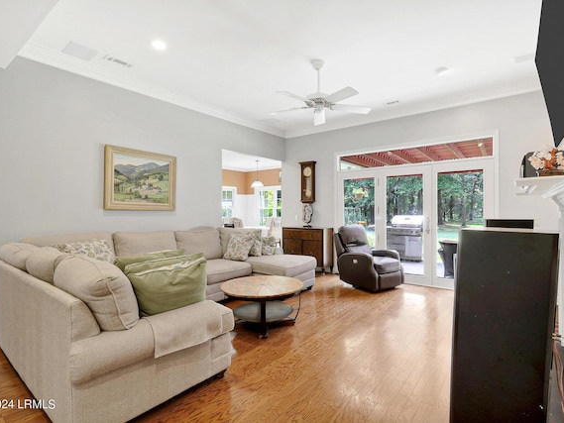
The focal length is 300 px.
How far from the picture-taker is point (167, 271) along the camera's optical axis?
202 cm

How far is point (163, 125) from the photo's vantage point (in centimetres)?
448

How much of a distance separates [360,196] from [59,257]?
4732 millimetres

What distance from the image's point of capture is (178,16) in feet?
8.91

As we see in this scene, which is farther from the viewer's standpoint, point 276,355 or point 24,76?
point 24,76

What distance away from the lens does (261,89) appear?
4.33m

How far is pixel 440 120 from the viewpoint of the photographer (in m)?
4.69

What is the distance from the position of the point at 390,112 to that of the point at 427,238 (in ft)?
7.37

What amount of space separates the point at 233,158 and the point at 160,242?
459cm

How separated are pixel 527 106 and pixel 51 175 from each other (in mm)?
5975

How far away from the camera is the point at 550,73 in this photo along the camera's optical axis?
1.96 m

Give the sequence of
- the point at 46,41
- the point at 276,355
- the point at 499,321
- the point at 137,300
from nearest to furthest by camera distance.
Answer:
the point at 499,321 < the point at 137,300 < the point at 276,355 < the point at 46,41

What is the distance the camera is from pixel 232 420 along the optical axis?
1795mm

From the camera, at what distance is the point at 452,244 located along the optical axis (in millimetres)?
4615

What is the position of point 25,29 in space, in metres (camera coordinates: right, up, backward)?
(-1.96, 1.40, -2.40)

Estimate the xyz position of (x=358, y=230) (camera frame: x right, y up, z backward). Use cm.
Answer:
(133, -33, -514)

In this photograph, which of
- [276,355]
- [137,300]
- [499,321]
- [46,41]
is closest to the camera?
[499,321]

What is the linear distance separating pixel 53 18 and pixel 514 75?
5137mm

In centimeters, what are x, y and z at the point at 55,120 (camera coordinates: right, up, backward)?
(-251, 101, -346)

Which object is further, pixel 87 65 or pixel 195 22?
pixel 87 65

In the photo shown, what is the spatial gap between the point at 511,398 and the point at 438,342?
1.63 metres

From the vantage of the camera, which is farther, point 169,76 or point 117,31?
point 169,76

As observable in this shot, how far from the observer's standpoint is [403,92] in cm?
436
